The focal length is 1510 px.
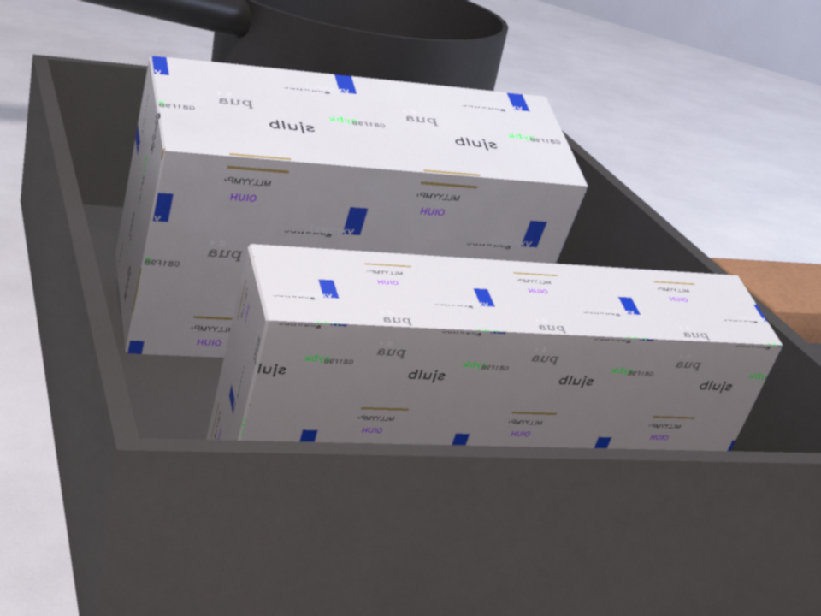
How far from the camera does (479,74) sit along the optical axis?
84.6cm

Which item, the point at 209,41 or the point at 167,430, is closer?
the point at 167,430

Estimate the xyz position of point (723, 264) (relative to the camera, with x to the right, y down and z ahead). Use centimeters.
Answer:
(16.3, -2.2, 78.5)

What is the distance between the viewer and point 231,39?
33.08 inches

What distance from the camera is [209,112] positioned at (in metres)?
0.566

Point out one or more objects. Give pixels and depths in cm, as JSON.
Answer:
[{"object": "box", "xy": [322, 184], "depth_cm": 56.7}]

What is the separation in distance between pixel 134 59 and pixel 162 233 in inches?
19.42

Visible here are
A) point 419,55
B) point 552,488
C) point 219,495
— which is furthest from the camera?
point 419,55

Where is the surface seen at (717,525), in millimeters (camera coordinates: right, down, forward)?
(93, 66, 457)

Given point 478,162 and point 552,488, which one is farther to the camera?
point 478,162

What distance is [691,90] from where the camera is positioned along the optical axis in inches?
49.46

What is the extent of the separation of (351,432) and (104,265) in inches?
9.68

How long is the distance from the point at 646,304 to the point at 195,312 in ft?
0.630

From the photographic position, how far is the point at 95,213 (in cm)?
74.2

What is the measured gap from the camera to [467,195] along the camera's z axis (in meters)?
0.586

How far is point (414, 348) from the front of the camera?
0.462 meters

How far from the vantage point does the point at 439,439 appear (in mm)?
489

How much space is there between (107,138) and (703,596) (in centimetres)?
40.2
